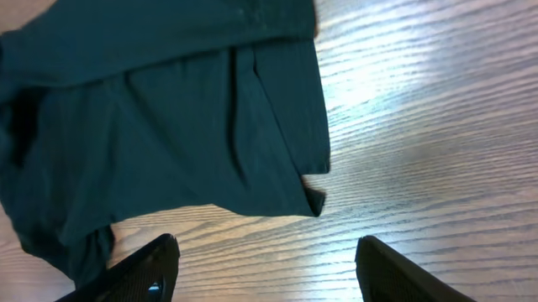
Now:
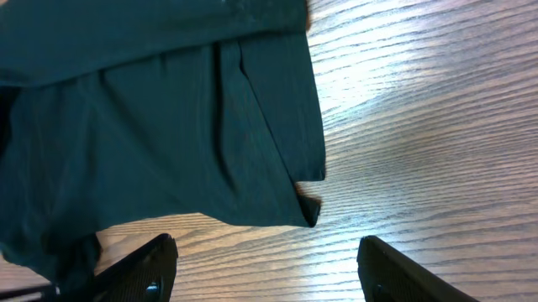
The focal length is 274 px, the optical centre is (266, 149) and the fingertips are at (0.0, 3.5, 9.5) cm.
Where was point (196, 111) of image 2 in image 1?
[212, 110]
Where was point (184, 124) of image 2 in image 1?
[201, 121]
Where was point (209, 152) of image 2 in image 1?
[223, 147]
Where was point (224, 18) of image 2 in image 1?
[241, 25]
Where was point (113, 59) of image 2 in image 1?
[138, 62]
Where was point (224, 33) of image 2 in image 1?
[240, 39]
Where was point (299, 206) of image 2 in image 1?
[305, 198]
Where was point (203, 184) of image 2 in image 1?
[217, 177]
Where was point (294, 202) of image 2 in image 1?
[300, 194]
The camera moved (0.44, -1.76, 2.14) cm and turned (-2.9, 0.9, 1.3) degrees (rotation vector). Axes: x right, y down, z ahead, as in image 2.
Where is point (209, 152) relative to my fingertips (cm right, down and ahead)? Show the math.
Match in image 1: (223, 147)
Lens distortion: small
Corrected for the turn = (223, 147) rotated by (2.9, -0.9, -1.3) degrees = (218, 134)
Parallax in y = 134 - 152 = -18 px
Pixels from centre = 134 - 149 = -15 px
Depth = (focal length · move down - pixels from centre · move ahead) / parallax = (274 · (-1.76) - (-15) · 2.14) / (-18) = (-482.24 - (-32.1)) / (-18) = -450.14 / (-18) = 25.0 cm
Right of the camera = (x - centre x) · depth / focal length = (209 - 266) · 25.0 / 274 = -5.2 cm
Down from the camera = (y - centre y) · depth / focal length = (152 - 149) · 25.0 / 274 = 0.3 cm
From the fingertips = (right, down, depth) - fingertips = (-5.2, 0.3, 25.0) - (0.0, 3.5, 9.5) = (-5.2, -3.2, 15.5) cm
Between the fingers? no
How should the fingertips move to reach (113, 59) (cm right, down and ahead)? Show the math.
Match in image 1: (138, 62)
Lens distortion: small
Corrected for the turn = (138, 62) rotated by (2.9, -0.9, -1.3) degrees = (128, 49)
Parallax in x = 128 - 113 = 15 px
Pixels from centre = 128 - 266 = -138 px
Depth = (focal length · move right - pixels from centre · move ahead) / parallax = (274 · 0.44 - (-138) · 2.14) / 15 = (120.56 - (-295.32)) / 15 = 415.88 / 15 = 27.7 cm
Right of the camera ≈ -15.6 cm
Down from the camera ≈ -9.3 cm
From the fingertips = (right, down, depth) - fingertips = (-15.6, -9.3, 27.7) - (0.0, 3.5, 9.5) = (-15.6, -12.8, 18.2) cm
Between the fingers? no
